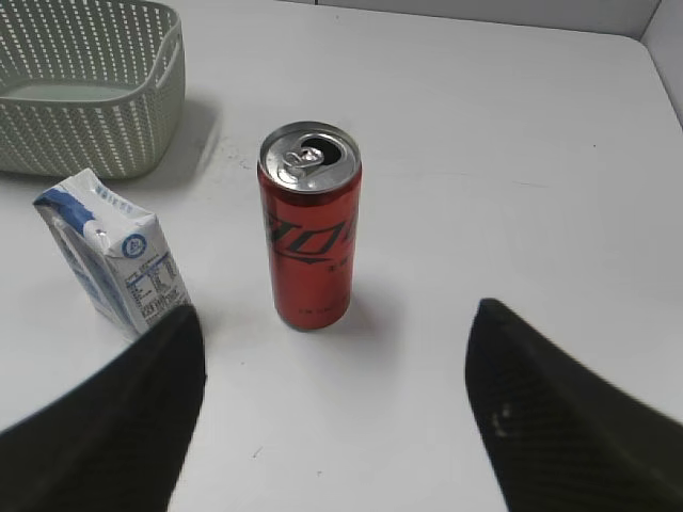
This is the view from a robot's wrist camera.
Do you know how wide the can is? approx. 4.8 cm
